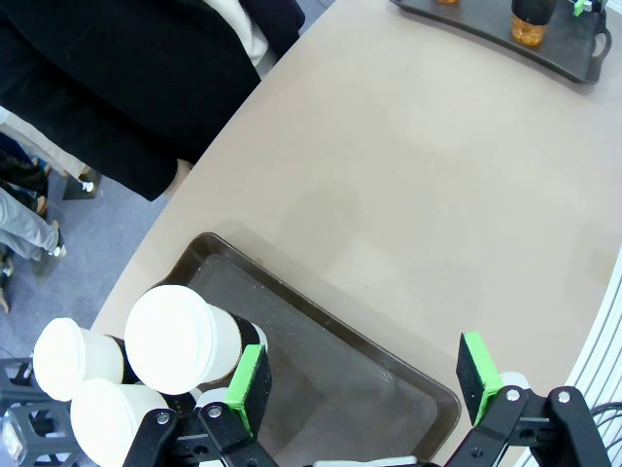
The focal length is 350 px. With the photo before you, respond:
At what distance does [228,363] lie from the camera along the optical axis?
0.922ft

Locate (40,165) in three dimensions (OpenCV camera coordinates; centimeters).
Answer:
(-195.4, -52.6, 197.6)

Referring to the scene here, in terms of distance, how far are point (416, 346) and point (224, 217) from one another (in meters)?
0.300

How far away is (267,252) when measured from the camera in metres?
0.446

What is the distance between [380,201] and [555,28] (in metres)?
0.476

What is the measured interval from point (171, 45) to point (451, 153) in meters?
0.413

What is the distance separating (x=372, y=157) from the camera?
44.8 cm

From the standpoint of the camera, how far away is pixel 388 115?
1.513ft

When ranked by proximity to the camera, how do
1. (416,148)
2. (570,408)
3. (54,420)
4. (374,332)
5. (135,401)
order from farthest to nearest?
1. (54,420)
2. (416,148)
3. (374,332)
4. (135,401)
5. (570,408)

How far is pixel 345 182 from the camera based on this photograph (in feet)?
1.468

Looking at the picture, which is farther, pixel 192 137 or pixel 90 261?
pixel 90 261

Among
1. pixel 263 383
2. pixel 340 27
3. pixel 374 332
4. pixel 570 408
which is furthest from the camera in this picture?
pixel 340 27

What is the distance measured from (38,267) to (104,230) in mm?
681

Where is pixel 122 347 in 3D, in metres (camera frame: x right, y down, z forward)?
(-0.219, 0.127, 0.358)

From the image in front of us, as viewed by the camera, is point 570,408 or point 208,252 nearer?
point 570,408

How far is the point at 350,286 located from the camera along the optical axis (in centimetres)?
40.9

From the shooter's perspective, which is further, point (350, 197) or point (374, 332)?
point (350, 197)

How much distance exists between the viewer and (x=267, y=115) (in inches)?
20.09

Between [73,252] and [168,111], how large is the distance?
66.73 inches

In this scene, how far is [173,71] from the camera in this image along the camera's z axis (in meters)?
0.450

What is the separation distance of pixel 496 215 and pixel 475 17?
1.196 ft

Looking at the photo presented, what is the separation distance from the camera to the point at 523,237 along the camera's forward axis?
0.372m

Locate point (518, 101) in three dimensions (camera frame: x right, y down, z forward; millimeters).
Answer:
(299, -197, 419)
